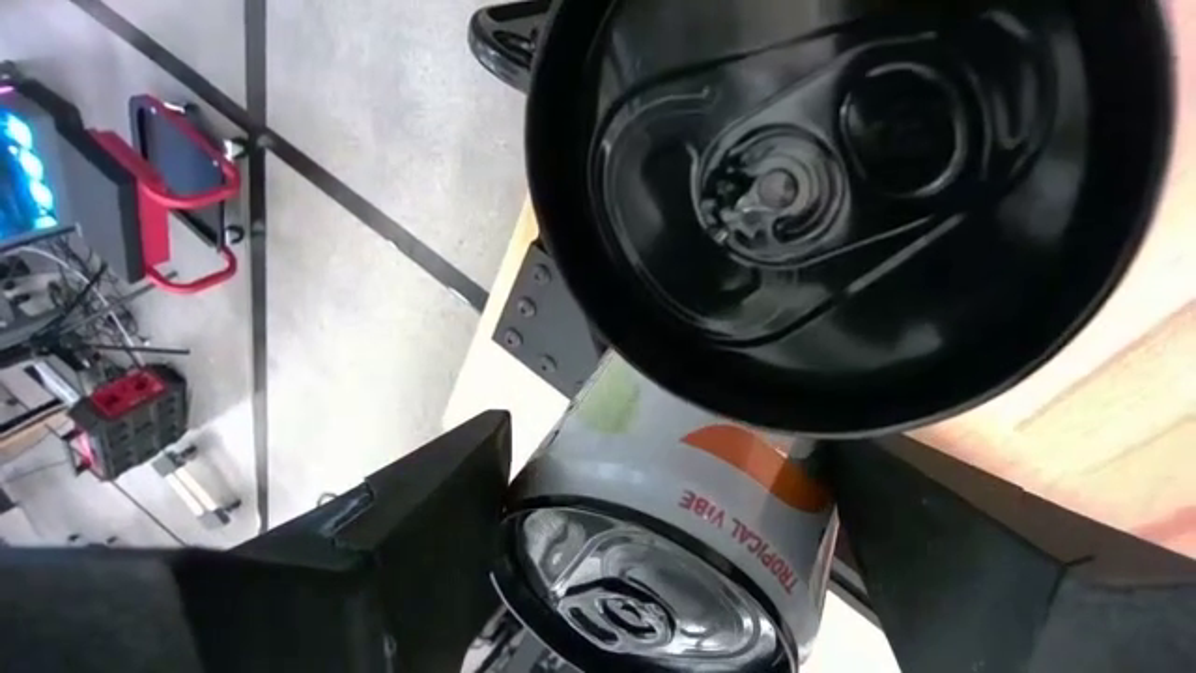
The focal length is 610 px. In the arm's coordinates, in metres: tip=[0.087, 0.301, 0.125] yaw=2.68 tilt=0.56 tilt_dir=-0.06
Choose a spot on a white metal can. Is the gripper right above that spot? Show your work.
White metal can: at (669, 524)
Spot straight below the gripper: (659, 448)
Gap right in the image ~ 0.012 m
Gap up in the image ~ 0.012 m, ignoring height (the point only appears below the landing spot because of the viewpoint)
Image right, in the arm's axes = (cos(yaw), sin(yaw)) = (cos(2.68), sin(2.68)) = (-0.895, 0.445)
Image up, in the arm's axes = (-sin(yaw), cos(yaw)) = (-0.445, -0.895)
Move = gap right * image right + gap up * image up = 0.012 * (-0.895, 0.445) + 0.012 * (-0.445, -0.895) = (-0.016, -0.005) m
New position = tip + move = (0.087, 0.301) + (-0.016, -0.005) = (0.071, 0.296) m
Distance to move = sqrt((-0.016)**2 + (-0.005)**2) = 0.017 m
Lined up (within 0.02 m)? 0.017 < 0.02, so yes
